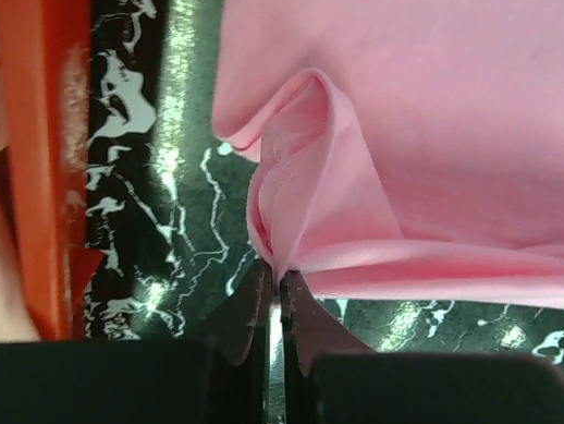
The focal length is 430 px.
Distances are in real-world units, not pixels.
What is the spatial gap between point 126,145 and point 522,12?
0.190 m

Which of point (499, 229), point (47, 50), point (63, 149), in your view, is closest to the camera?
point (47, 50)

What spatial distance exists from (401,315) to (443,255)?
78 mm

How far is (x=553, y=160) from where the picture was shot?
212mm

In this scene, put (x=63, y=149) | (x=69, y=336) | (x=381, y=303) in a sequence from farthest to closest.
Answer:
(x=381, y=303)
(x=69, y=336)
(x=63, y=149)

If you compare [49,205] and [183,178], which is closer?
[49,205]

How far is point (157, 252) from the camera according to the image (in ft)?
0.828

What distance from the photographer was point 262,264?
13.8cm

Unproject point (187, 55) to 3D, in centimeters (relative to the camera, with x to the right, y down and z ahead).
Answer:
(-4.2, -7.0, 19.0)

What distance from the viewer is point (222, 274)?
10.26 inches

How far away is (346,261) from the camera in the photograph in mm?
189

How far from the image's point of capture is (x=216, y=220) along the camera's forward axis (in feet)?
0.784

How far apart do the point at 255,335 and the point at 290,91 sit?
13.8 centimetres

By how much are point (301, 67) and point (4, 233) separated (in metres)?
0.142

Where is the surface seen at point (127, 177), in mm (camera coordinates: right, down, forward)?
(-82, -18, 225)

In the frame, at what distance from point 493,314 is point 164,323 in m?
0.218

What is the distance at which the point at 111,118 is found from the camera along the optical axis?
20.7 centimetres

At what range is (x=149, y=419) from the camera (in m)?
0.030

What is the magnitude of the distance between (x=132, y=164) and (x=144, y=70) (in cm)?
5.0

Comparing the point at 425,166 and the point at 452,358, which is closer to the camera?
the point at 452,358

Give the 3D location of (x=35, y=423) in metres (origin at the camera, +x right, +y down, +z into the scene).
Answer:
(-0.017, 0.015, 0.029)

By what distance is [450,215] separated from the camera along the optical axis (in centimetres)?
22.8

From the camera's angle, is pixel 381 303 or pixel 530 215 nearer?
pixel 530 215
